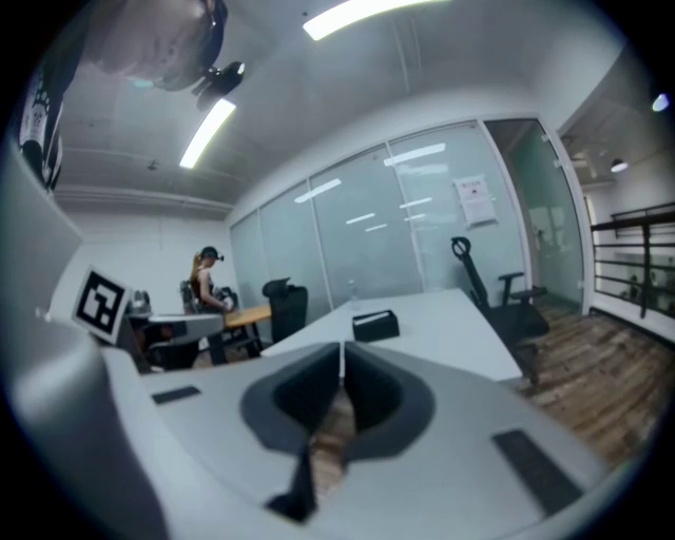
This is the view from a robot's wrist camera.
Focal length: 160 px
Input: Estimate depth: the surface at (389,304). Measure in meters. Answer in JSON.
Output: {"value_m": 1.149}
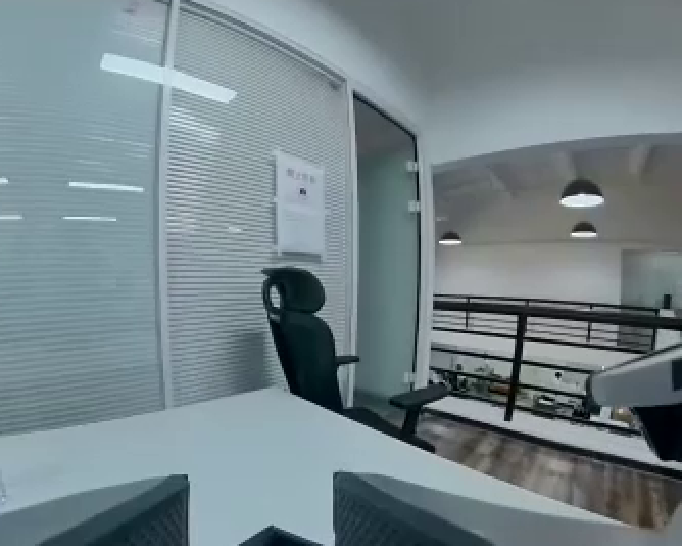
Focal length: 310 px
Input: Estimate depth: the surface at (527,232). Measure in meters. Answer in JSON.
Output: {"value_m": 3.857}
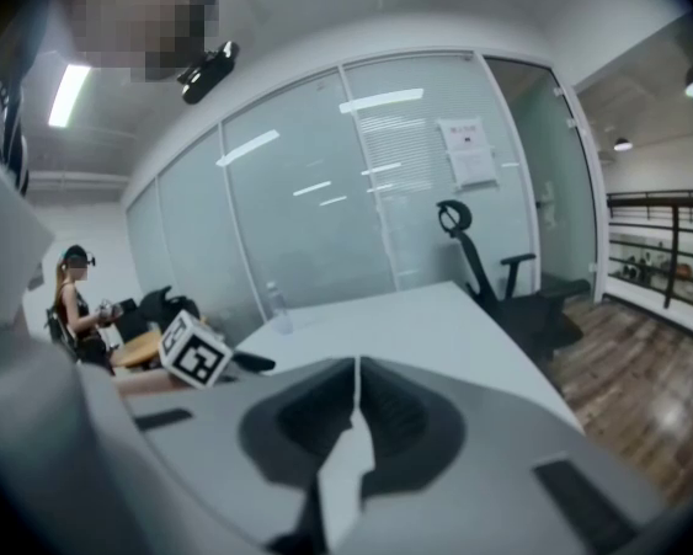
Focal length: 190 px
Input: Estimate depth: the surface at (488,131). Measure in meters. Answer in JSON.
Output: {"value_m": 0.837}
